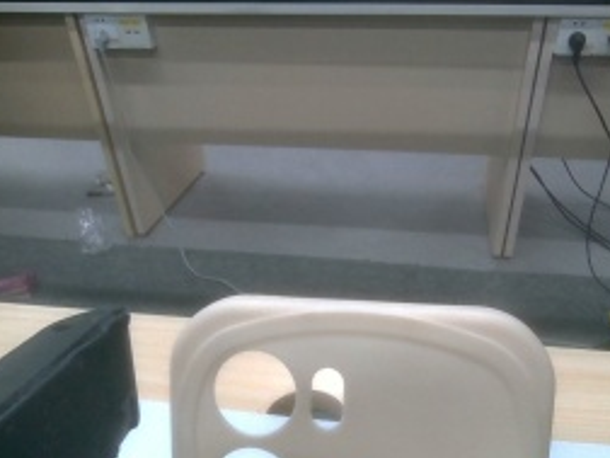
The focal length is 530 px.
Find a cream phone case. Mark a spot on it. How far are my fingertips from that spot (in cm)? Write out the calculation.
Where the fingertips would meet: at (382, 327), depth ~ 11.2 cm
Cream phone case: at (361, 432), depth ~ 10.9 cm
Forward = object depth - fingertip depth = 10.9 - 11.2 = -0.3 cm
Right of the fingertips ~ -0.5 cm
Down from the fingertips ~ 2.1 cm
Distance = sqrt(forward**2 + right**2 + down**2) = sqrt((-0.3)**2 + (-0.5)**2 + 2.1**2) = 2.2 cm
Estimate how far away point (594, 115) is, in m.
1.338
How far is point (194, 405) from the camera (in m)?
0.111
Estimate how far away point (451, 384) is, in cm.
10.6
